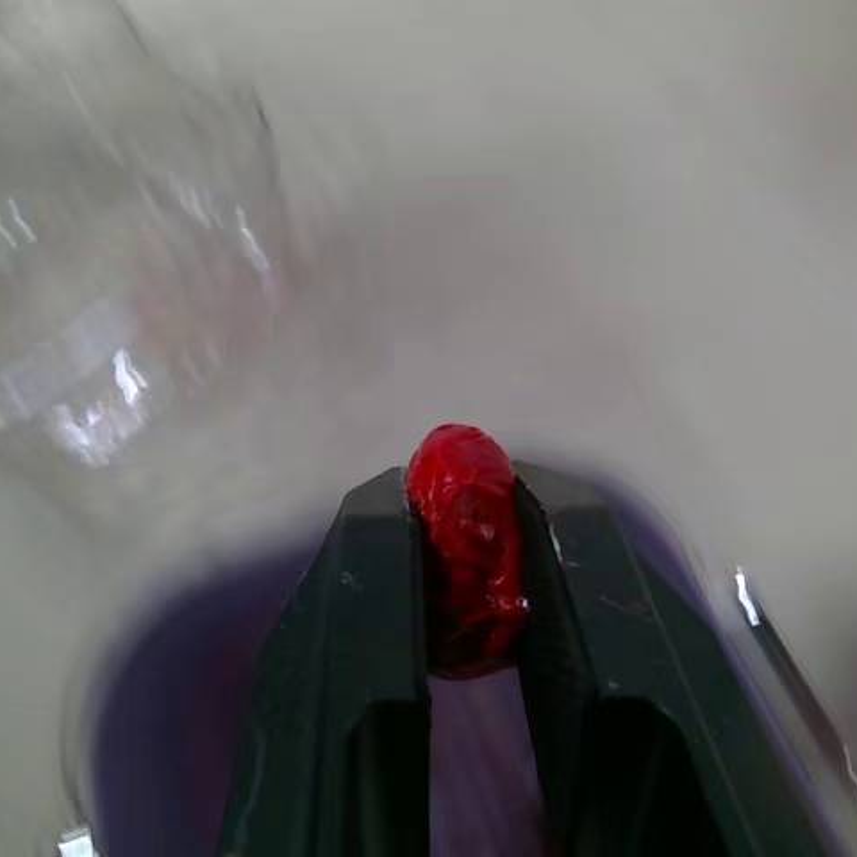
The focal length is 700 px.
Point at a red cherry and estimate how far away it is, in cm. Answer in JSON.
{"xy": [468, 534], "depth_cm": 7.5}
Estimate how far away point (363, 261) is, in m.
0.288
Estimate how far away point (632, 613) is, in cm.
6.1
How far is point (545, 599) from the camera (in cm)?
6.8
